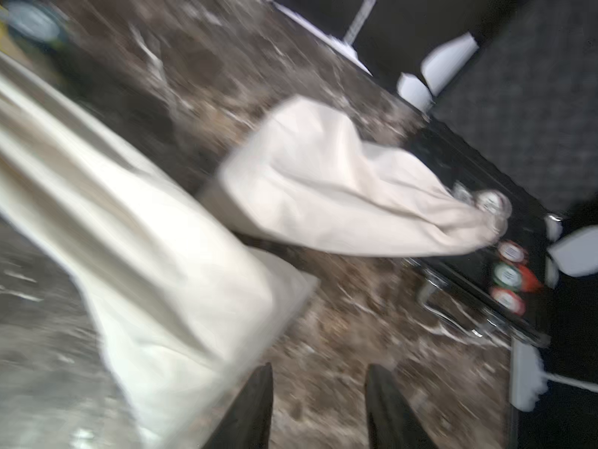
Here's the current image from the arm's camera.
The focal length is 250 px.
Q: depth of point (438, 261)
A: 0.309 m.
Q: What's the camera's distance to point (279, 379)?
A: 0.259 m.
Q: Camera-to-point (83, 426) range?
A: 0.212 m.
Q: Tell me the distance between the camera and point (249, 107).
A: 0.346 m.
Q: Report the depth value at point (192, 228).
A: 0.171 m.
Q: Can you tell how far point (157, 348) is from the camera?
A: 0.166 m.
Q: Depth reading at point (574, 165)?
A: 0.353 m.
